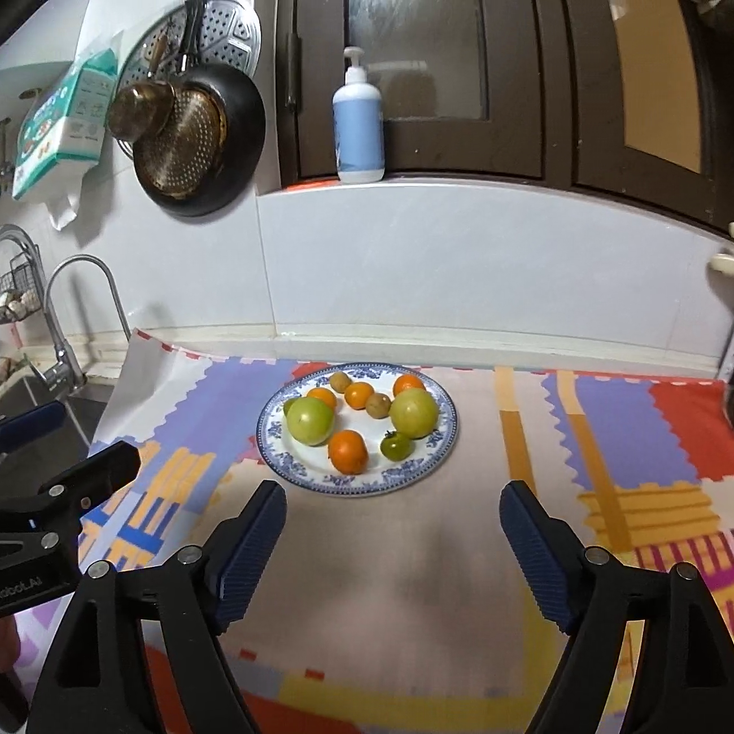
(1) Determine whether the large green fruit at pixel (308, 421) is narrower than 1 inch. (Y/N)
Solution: N
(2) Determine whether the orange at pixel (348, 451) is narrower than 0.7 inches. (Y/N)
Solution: N
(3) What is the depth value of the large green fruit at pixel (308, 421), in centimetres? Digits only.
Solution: 33.5
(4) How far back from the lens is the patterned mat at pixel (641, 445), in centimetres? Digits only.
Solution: 33.2
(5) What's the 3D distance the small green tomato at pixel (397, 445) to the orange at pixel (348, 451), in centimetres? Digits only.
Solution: 5.0
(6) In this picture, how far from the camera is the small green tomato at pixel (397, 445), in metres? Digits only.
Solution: 0.330
